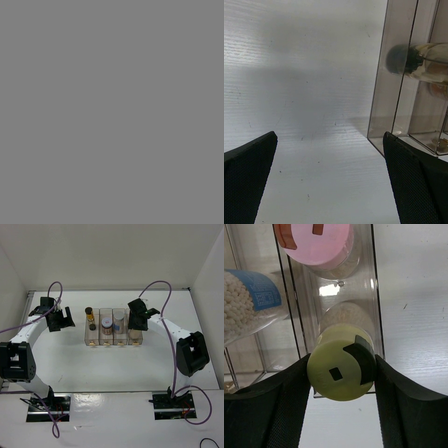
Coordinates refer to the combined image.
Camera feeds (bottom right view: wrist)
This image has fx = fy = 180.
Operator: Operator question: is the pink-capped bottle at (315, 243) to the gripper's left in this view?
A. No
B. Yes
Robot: B
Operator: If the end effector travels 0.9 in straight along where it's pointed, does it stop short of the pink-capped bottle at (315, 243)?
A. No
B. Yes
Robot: B
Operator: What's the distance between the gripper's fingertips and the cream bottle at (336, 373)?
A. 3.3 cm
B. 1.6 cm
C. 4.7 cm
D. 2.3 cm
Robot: A
